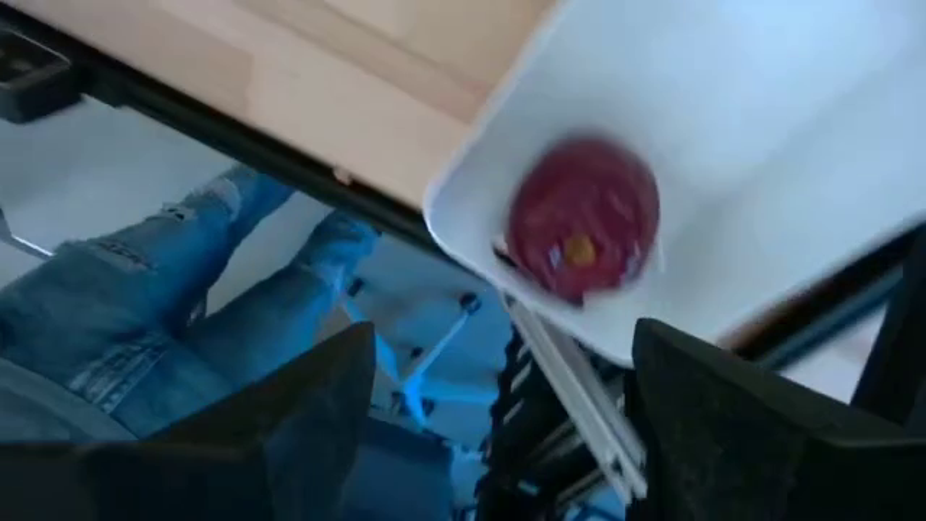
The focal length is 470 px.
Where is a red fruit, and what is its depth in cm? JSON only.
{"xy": [583, 219], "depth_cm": 19.5}
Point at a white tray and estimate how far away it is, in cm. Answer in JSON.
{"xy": [760, 93], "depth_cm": 21.7}
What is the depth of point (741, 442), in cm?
7.1
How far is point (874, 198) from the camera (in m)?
0.170
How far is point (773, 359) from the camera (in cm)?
27.3
